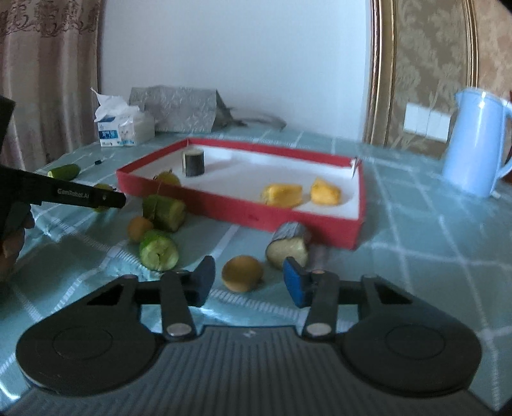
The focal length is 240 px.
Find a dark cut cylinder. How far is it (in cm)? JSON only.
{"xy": [194, 156], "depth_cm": 34.6}
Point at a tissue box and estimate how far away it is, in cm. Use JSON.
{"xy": [120, 130], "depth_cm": 51.3}
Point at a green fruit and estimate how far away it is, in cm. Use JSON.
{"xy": [157, 249], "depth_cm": 18.2}
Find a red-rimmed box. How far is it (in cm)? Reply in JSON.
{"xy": [331, 230], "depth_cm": 21.2}
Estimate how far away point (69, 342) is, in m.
0.041
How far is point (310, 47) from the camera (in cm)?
67.8
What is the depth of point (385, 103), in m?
0.603
